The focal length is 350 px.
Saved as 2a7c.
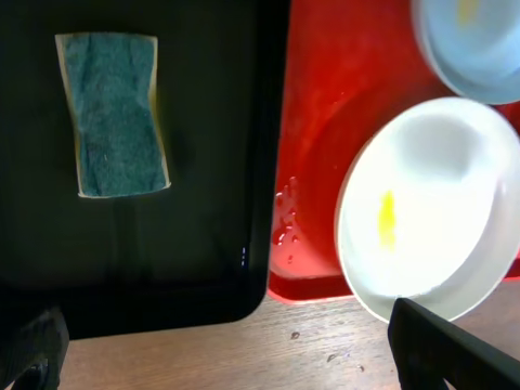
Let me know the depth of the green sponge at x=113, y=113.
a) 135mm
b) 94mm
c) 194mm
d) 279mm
c)
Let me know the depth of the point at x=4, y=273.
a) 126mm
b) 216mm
b)
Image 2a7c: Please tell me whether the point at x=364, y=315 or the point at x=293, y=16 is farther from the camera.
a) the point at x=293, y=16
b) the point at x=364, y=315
b)
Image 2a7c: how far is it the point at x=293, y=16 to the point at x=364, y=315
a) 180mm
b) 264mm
b)
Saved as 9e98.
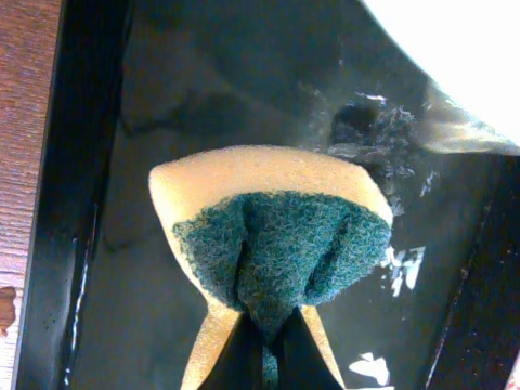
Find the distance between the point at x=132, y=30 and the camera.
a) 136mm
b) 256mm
a)
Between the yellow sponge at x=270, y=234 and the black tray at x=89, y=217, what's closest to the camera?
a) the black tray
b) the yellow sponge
b)
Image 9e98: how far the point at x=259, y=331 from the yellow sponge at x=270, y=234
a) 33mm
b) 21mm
b)
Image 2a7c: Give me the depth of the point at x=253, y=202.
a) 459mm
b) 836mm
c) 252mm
c)
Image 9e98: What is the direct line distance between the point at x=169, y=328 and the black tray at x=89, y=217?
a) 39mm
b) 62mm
b)
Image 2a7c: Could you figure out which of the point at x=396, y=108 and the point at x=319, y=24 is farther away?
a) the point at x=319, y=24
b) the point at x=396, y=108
b)
